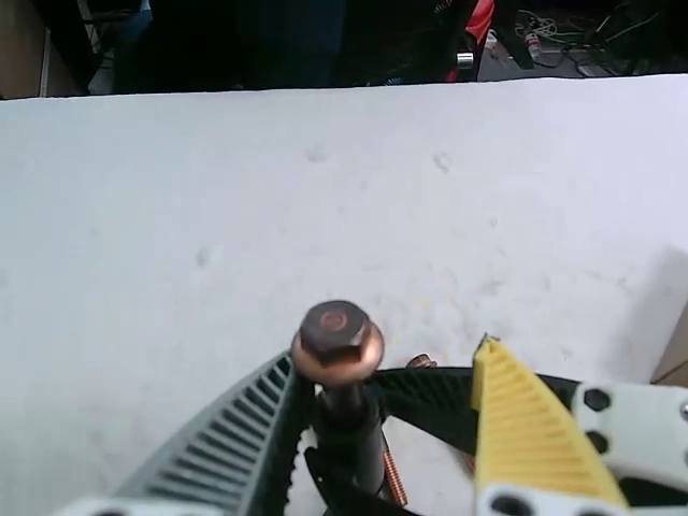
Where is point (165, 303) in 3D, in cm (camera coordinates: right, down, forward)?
(-11.8, 2.8, 31.8)

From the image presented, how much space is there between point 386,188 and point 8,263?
0.277 m

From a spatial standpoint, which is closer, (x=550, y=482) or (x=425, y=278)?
(x=550, y=482)

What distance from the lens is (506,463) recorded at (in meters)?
0.083

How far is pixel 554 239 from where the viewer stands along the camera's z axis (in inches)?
14.25

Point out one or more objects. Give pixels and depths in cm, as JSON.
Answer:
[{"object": "dark sleeve", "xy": [352, 431], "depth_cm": 13.3}]

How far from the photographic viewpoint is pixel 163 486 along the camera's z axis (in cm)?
8.2

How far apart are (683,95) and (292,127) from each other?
1.295ft

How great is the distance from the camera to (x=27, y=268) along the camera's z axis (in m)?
0.333

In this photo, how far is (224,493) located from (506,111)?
1.477 feet

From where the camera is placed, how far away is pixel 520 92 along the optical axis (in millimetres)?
476

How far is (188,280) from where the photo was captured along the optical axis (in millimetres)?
330

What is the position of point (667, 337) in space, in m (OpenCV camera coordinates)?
(0.210, 0.049, 0.317)

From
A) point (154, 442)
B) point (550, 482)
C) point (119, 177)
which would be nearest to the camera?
point (550, 482)

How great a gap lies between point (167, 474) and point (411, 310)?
0.813ft

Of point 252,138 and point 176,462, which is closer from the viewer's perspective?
point 176,462

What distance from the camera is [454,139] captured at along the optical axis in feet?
1.410

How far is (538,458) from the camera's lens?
8.3 centimetres
